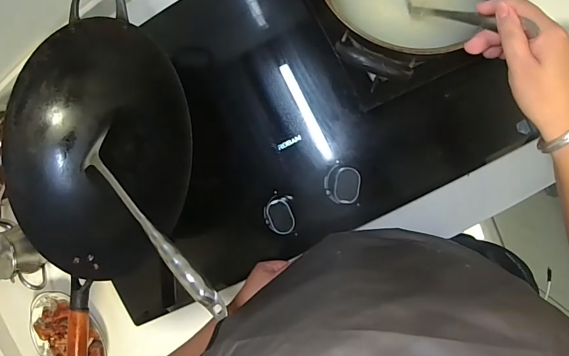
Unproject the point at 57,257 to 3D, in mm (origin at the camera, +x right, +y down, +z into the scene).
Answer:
(-316, 104, 488)

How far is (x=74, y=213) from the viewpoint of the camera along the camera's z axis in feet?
1.593

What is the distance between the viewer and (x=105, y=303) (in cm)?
64.8

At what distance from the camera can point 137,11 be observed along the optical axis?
0.617 m

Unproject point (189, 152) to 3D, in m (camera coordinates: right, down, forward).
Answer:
(-0.104, -0.029, 0.435)

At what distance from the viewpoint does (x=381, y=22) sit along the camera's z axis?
44.4cm

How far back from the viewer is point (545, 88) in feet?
0.859

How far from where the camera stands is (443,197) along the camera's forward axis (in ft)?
1.777

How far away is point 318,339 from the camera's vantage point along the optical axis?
9.50 inches

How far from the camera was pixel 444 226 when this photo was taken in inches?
20.46

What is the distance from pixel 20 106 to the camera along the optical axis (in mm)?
505

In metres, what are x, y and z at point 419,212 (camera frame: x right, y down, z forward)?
(0.184, 0.047, 0.534)
